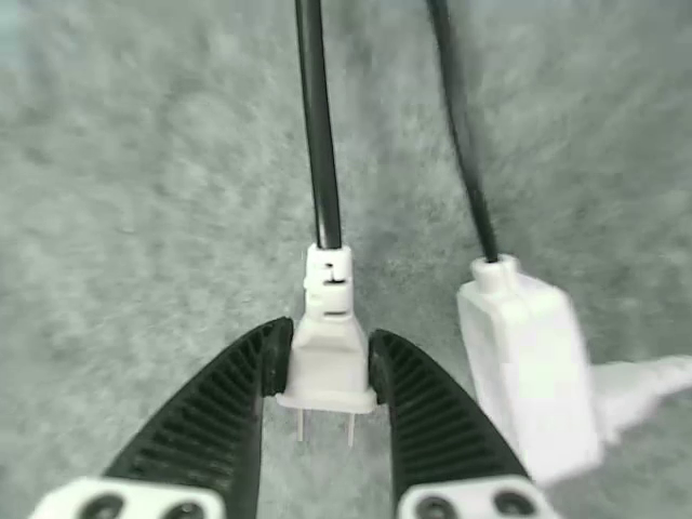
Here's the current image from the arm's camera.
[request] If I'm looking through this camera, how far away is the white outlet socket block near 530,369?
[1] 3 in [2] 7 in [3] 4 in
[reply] 3
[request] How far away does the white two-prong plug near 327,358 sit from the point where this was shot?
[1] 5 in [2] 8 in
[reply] 1
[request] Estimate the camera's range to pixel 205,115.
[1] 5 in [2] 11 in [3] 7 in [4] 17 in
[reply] 1
